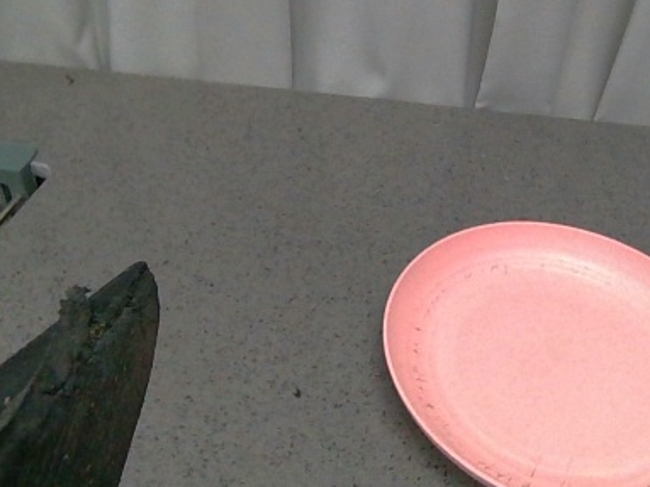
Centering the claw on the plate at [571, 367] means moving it 12 centimeters to the right and 27 centimeters down.
